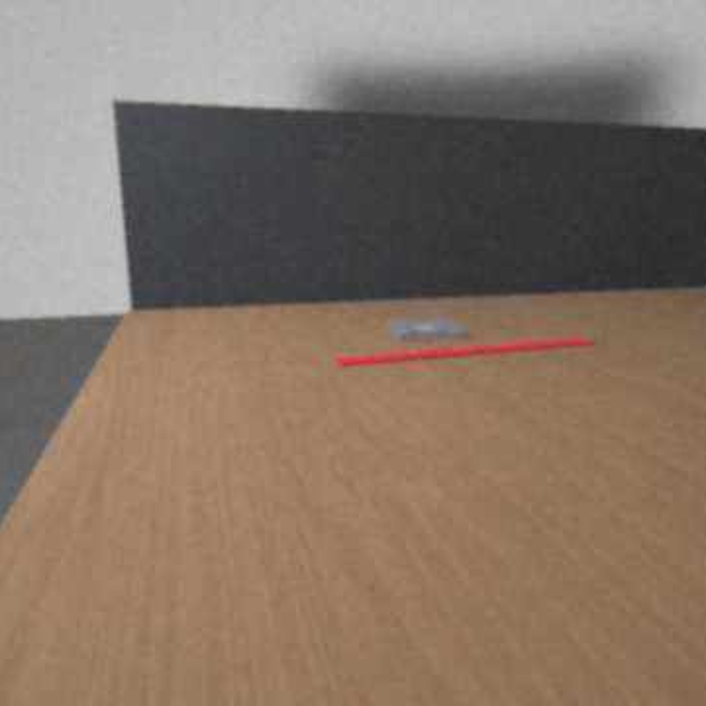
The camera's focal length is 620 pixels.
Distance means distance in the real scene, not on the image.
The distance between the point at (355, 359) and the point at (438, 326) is 14 centimetres.
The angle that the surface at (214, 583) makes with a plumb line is 90 degrees.
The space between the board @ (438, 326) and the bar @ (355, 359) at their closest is 4 centimetres.
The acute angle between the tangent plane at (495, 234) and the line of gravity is 0 degrees.
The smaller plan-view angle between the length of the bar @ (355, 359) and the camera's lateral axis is 18 degrees.
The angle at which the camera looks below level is 13 degrees.
